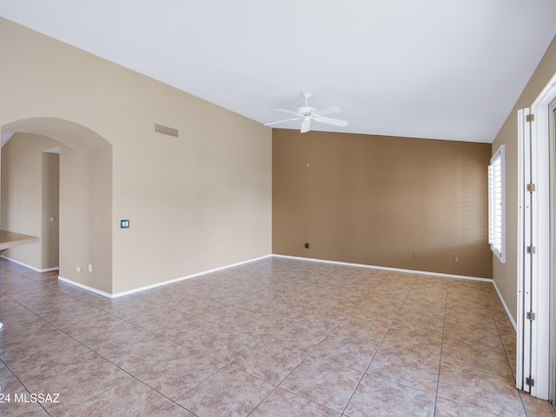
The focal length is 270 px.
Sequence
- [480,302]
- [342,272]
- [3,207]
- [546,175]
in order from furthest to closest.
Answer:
[3,207] > [342,272] > [480,302] > [546,175]

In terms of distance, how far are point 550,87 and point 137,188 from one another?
5.03 metres

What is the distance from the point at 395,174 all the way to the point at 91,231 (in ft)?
19.5

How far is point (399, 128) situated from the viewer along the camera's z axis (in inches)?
207

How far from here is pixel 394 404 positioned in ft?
6.53

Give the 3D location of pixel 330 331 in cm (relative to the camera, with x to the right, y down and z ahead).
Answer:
(61, 143, 317)

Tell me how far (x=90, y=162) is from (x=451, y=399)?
18.0 ft

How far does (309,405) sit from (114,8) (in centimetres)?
400

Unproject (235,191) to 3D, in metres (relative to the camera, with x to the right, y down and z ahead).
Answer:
(-1.00, -0.41, 6.54)

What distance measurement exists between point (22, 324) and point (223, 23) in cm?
412

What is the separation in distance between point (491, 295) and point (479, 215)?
1.62 meters

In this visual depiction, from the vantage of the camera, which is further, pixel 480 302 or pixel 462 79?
pixel 480 302

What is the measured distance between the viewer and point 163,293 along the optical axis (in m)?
4.53

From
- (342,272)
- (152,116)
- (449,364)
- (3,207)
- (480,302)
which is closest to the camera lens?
(449,364)

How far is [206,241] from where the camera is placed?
5.80 m

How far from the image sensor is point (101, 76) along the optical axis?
408 centimetres

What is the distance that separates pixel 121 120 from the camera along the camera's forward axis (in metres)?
4.35

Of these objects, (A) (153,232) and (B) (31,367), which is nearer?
(B) (31,367)

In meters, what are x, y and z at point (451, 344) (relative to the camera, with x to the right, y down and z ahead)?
(1.85, 1.44, 2.85)

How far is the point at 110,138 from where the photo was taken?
4.21 meters

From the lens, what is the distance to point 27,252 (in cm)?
626

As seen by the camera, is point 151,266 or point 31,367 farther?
point 151,266

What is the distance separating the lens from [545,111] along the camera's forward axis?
2029mm
